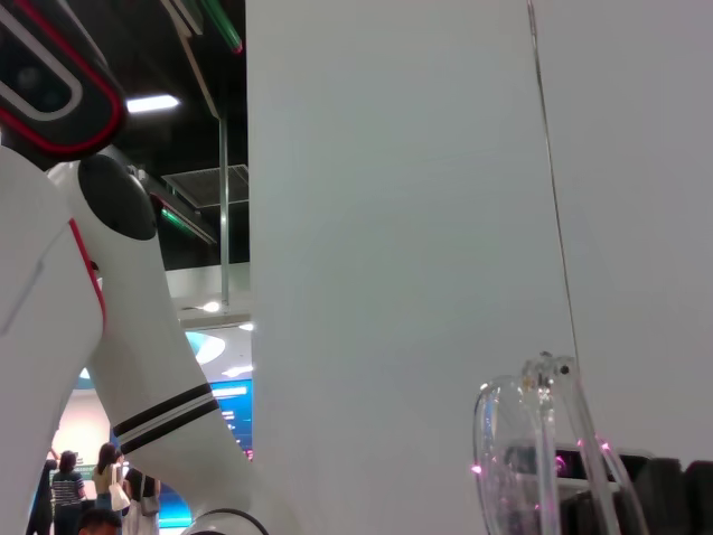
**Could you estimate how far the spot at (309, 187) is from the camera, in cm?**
92.0 centimetres

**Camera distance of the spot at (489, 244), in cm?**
83.3 centimetres

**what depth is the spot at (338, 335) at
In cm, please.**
85.0 centimetres

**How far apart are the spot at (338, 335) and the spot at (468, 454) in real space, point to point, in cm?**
21.2 centimetres

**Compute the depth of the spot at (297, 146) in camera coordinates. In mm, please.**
943 millimetres

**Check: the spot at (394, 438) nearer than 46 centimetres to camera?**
no

